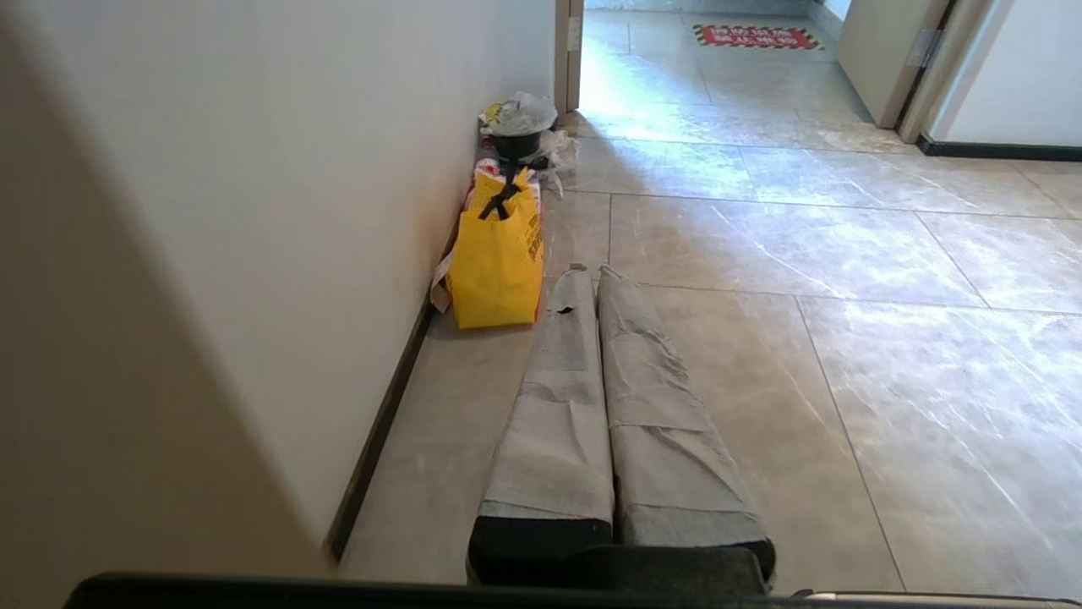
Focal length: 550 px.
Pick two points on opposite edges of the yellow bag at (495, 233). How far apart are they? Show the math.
Actual size ≈ 30.5 cm
Endpoints: (495, 178), (495, 326)
Size in pixels = 326 − 178 = 148 px
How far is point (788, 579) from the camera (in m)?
0.754
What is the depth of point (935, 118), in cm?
174.5
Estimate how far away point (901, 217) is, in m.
1.480
